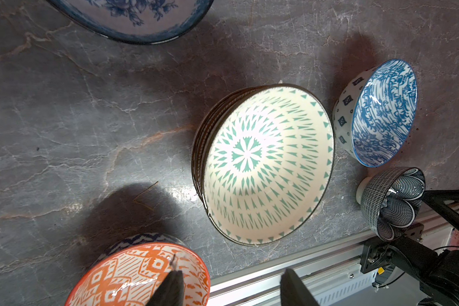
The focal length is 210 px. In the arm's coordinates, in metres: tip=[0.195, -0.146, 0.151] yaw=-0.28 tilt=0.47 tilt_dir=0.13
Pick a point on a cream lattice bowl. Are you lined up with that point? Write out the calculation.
Cream lattice bowl: at (261, 176)
Where the gripper would land: (174, 176)
Offset right in the picture ≈ 0.077 m
Offset up in the picture ≈ 0.002 m
Picture right, in the arm's axes = (cos(yaw), sin(yaw)) = (cos(-0.28), sin(-0.28)) = (0.961, -0.276)
Picture up, in the arm's axes = (-sin(yaw), cos(yaw)) = (0.276, 0.961)
Move = offset right · picture right + offset up · picture up = 0.077 · (0.961, -0.276) + 0.002 · (0.276, 0.961) = (0.075, -0.019) m
Target = tip + move = (0.195, -0.146) + (0.075, -0.019) = (0.270, -0.165) m
Distance to move = √(0.075² + (-0.019)²) = 0.077 m
Lined up (within 0.02 m)? 0.077 ≥ 0.02, so no
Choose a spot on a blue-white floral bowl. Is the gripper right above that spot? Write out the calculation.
Blue-white floral bowl: at (376, 104)
Where the gripper would land: (174, 176)
Offset right in the picture ≈ 0.279 m
Offset up in the picture ≈ 0.064 m
Picture right, in the arm's axes = (cos(yaw), sin(yaw)) = (cos(-0.28), sin(-0.28)) = (0.961, -0.276)
Picture up, in the arm's axes = (-sin(yaw), cos(yaw)) = (0.276, 0.961)
Move = offset right · picture right + offset up · picture up = 0.279 · (0.961, -0.276) + 0.064 · (0.276, 0.961) = (0.286, -0.016) m
Target = tip + move = (0.195, -0.146) + (0.286, -0.016) = (0.481, -0.162) m
Distance to move = √(0.286² + (-0.016)²) = 0.286 m
Lined up (within 0.02 m)? 0.286 ≥ 0.02, so no
